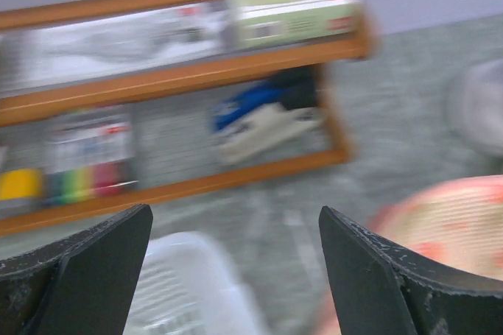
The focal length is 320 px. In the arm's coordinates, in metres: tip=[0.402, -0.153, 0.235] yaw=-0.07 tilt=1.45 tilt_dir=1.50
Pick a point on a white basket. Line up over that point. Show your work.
White basket: pixel (194, 311)
Where the gripper would land: (247, 303)
Offset right in the picture ≈ -0.056 m
Offset up in the picture ≈ -0.009 m
Picture right, in the arm's axes = (cos(yaw), sin(yaw)) = (cos(-0.07), sin(-0.07)) = (0.998, -0.070)
Picture up, in the arm's axes = (-sin(yaw), cos(yaw)) = (0.070, 0.998)
Move = offset right * picture right + offset up * picture up = -0.056 * (0.998, -0.070) + (-0.009) * (0.070, 0.998) = (-0.057, -0.005) m
New position = tip + move = (0.402, -0.153) + (-0.057, -0.005) = (0.345, -0.158) m
Length of the move = sqrt((-0.057)^2 + (-0.005)^2) = 0.057 m
Lined up before the move (within 0.02 m)? 0.057 >= 0.02, so no
